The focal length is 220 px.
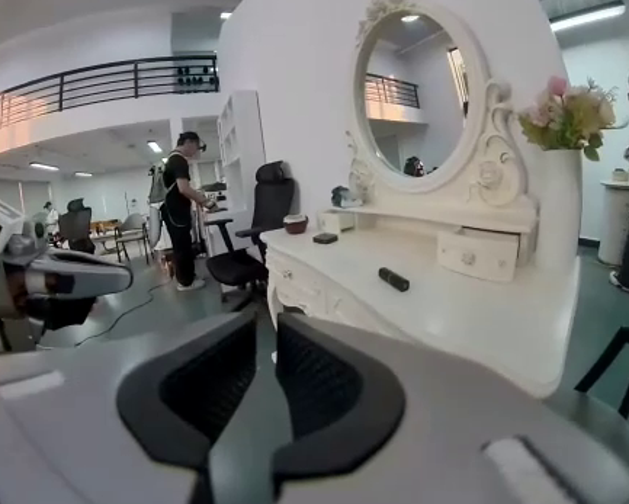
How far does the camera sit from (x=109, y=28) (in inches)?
61.07

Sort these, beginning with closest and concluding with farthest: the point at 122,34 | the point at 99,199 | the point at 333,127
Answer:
the point at 333,127, the point at 122,34, the point at 99,199

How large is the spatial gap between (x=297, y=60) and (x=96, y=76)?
4204 mm

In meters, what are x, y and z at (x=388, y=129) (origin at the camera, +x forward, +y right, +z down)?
(0.762, 0.304, -0.452)

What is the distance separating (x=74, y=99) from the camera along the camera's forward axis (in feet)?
5.739

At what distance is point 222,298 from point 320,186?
4.290 feet

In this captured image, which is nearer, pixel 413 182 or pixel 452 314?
pixel 452 314

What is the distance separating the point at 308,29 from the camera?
0.834 m

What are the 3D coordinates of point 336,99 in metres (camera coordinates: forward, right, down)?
(0.898, 0.134, -0.714)

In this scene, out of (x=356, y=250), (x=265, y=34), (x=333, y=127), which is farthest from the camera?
(x=265, y=34)

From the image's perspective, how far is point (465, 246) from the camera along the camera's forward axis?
1.414 ft

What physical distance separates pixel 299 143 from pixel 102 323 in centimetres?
219.1

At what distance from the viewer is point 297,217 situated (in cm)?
92.4

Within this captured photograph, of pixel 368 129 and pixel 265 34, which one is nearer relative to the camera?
pixel 368 129

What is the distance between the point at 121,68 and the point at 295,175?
4.231m

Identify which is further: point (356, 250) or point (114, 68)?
point (114, 68)

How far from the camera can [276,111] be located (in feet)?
4.701

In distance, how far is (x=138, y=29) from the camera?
1.895 metres

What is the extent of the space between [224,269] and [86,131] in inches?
154.22

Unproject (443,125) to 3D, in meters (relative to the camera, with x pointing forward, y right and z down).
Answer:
(0.586, 0.422, -0.366)

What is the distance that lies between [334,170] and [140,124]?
12.697ft

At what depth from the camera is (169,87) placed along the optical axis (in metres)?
2.637

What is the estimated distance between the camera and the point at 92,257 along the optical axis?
0.167m
